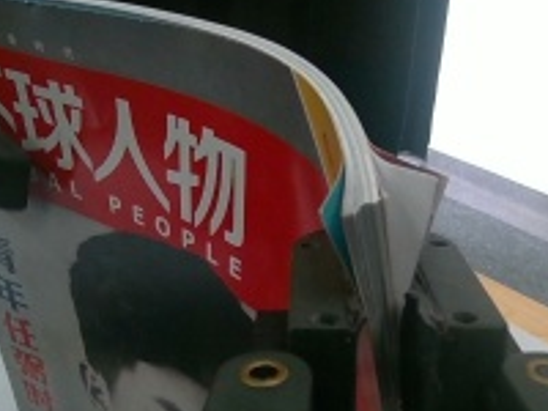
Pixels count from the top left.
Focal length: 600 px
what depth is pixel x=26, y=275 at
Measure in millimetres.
217 mm, roughly.
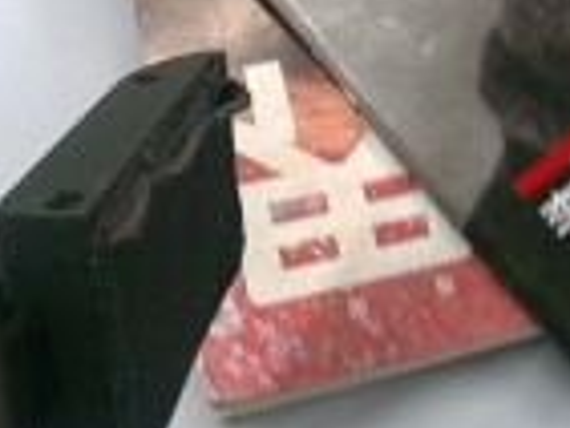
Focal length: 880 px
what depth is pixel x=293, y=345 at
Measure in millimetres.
137 mm, roughly.
